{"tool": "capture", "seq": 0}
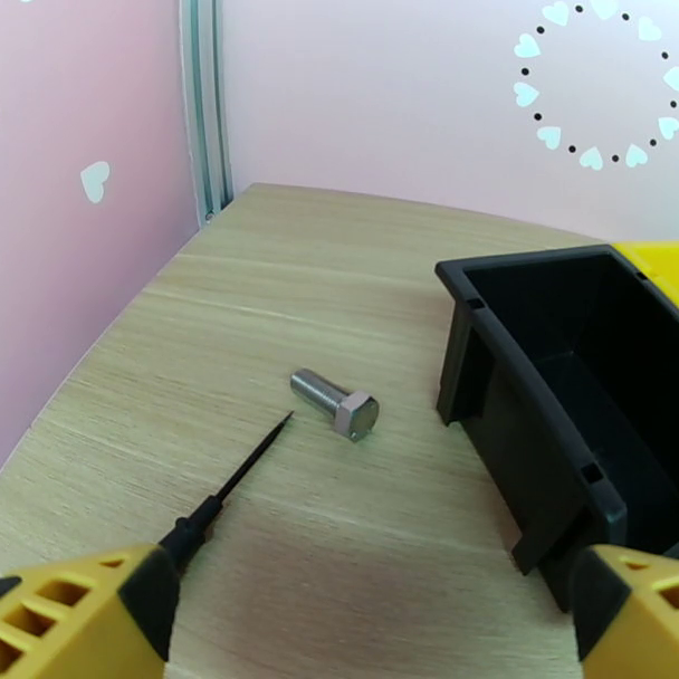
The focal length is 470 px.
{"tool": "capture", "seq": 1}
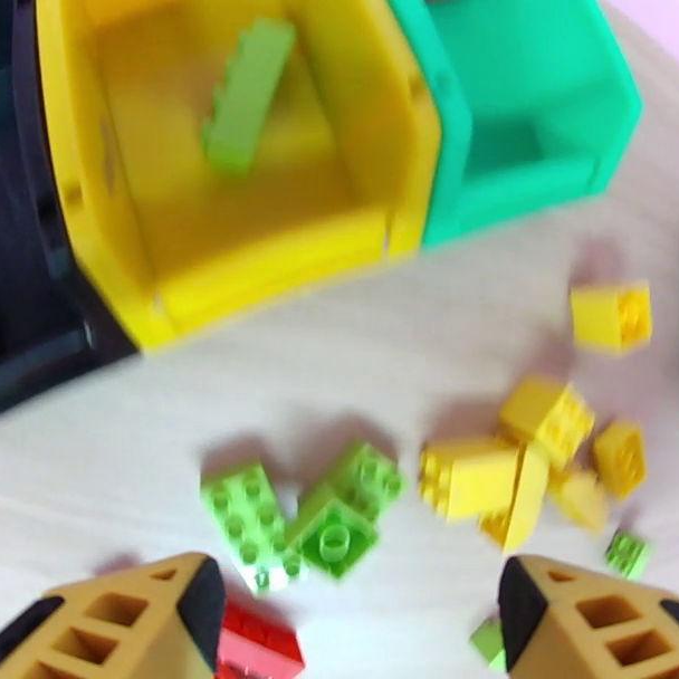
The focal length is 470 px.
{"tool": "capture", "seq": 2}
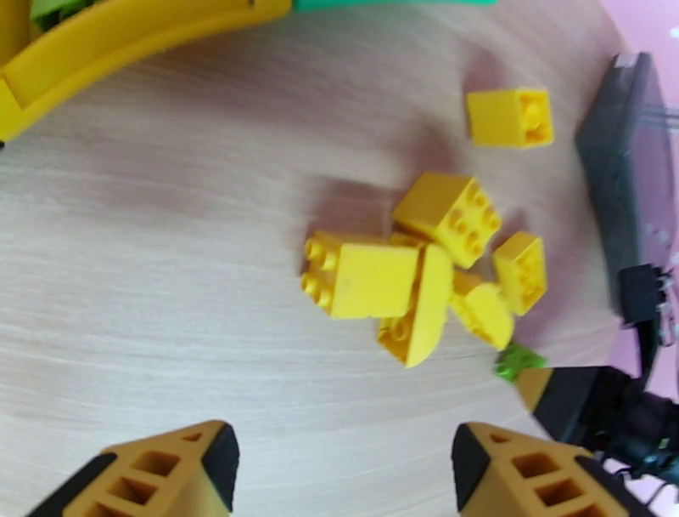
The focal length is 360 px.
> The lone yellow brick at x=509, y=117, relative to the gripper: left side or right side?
right
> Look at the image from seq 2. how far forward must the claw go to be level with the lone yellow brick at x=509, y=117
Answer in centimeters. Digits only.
11.6
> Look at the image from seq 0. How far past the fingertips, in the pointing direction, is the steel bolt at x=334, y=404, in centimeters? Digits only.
13.9
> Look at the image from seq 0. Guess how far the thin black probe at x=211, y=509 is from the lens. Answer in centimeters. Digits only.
19.4
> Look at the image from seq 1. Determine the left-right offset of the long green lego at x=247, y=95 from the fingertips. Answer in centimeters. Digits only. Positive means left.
+4.5
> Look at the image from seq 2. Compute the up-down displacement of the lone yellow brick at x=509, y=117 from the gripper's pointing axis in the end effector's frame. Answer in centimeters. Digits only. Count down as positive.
-7.9
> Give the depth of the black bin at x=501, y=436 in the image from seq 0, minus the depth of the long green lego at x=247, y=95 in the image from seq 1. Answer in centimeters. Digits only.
3.8
